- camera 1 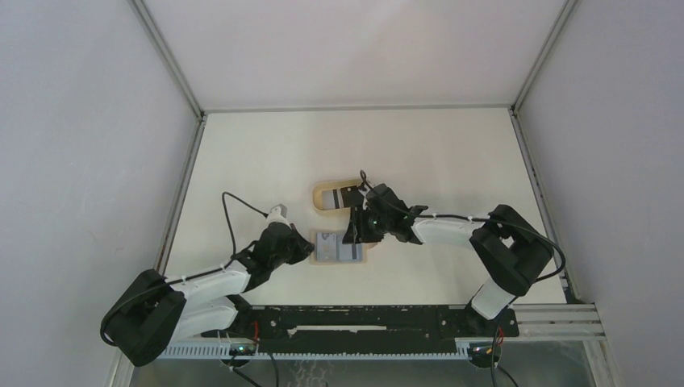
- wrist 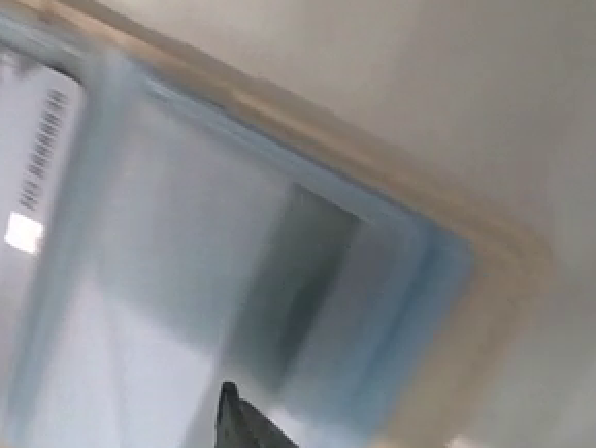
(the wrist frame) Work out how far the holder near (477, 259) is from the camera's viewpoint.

148 millimeters.

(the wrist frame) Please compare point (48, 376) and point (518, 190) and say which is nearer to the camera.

Point (518, 190).

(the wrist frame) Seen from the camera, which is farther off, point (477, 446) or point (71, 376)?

Point (71, 376).

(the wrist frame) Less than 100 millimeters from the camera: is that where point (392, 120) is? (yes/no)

No.

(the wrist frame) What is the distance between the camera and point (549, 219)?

142 millimeters.

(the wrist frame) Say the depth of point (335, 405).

163 millimeters.

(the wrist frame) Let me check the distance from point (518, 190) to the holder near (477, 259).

12 millimeters.

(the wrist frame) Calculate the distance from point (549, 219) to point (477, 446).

40 millimeters.

